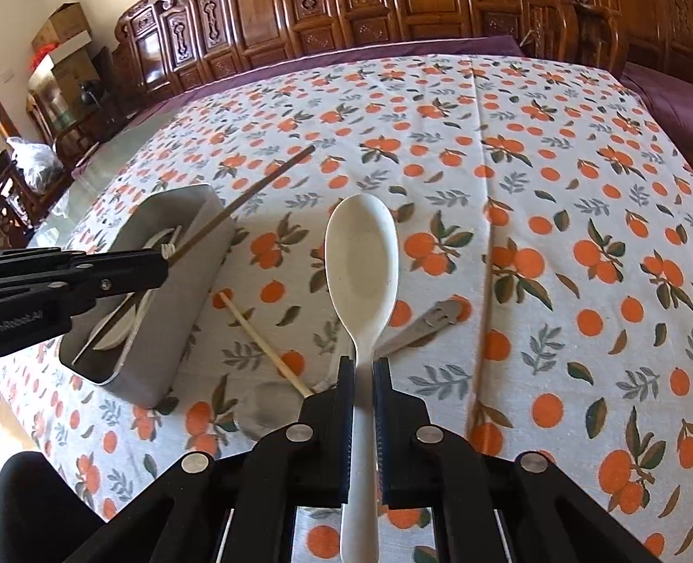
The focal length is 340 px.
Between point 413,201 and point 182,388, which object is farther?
point 413,201

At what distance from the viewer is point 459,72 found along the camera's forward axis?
1.507 feet

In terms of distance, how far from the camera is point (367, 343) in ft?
0.43

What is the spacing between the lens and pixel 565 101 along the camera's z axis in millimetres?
352

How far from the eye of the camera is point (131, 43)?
1227mm

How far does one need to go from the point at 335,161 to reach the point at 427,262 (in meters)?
0.18

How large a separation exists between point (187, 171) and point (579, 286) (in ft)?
1.69

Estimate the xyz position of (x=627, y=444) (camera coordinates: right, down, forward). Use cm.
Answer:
(16.7, 9.8, 12.9)

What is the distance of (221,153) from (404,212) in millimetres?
323

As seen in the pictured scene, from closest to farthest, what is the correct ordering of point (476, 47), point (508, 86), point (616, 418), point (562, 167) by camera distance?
point (616, 418) → point (562, 167) → point (508, 86) → point (476, 47)

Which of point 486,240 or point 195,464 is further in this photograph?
point 486,240

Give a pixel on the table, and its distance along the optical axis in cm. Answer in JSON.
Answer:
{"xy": [610, 180], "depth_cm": 24.9}

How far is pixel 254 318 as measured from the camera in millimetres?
254

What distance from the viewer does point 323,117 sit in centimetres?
43.8

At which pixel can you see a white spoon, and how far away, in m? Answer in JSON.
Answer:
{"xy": [363, 267], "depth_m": 0.144}

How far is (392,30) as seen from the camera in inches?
38.73

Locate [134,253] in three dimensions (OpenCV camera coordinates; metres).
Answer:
(-0.110, -0.015, 0.148)

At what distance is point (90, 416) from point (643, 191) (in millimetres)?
595

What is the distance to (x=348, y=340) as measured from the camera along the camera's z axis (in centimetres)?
22.3
